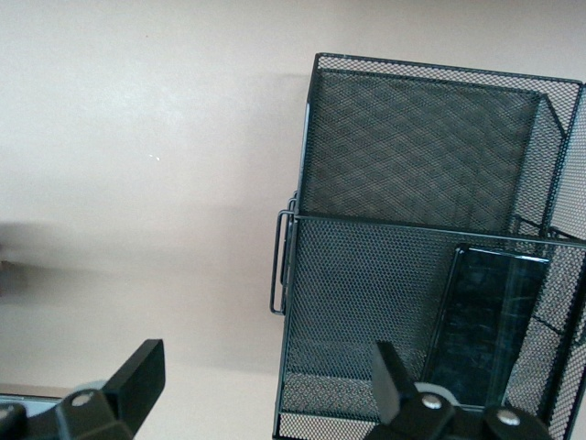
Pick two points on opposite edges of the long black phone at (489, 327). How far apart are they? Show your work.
True size ≈ 7.2 cm
Opposite edges: (440, 312), (523, 338)
Size in pixels = √((523 − 440)² + (338 − 312)²) = 87 px
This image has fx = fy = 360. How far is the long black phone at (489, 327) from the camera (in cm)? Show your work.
Depth = focal length × true size ÷ size in pixels = 360 × 7.2 ÷ 87 = 29.8 cm
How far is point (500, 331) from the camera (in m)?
0.290
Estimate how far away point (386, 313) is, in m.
0.308
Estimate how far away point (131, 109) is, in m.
0.401
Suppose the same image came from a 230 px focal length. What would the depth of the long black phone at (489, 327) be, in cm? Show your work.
Depth = focal length × true size ÷ size in pixels = 230 × 7.2 ÷ 87 = 19.0 cm
